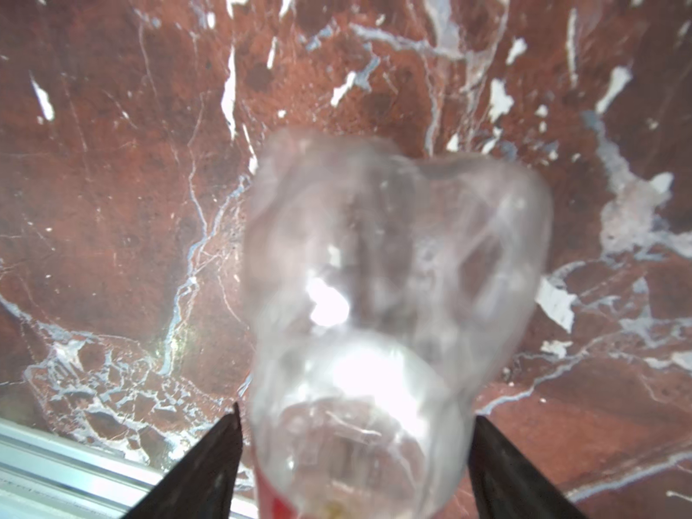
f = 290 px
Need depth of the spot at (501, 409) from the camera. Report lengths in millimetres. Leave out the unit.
116
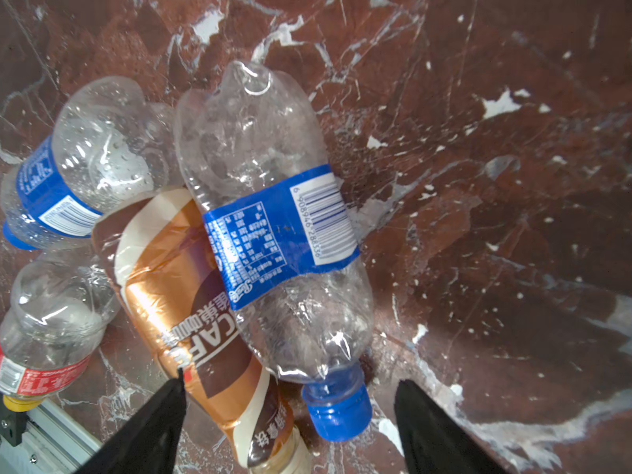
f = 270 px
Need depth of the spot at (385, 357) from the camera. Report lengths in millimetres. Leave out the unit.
144
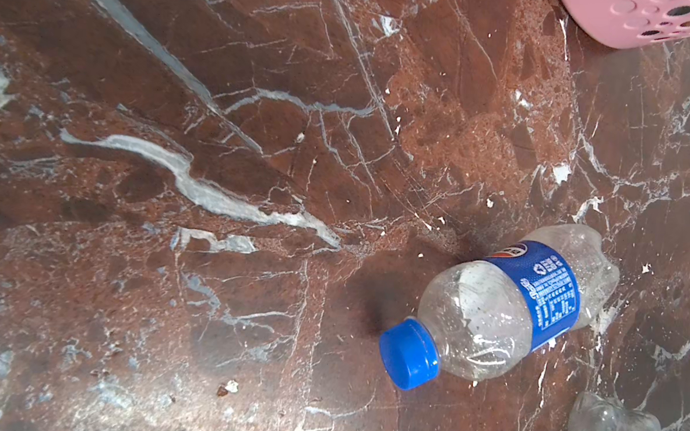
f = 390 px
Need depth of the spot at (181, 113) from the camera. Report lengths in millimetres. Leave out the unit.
177
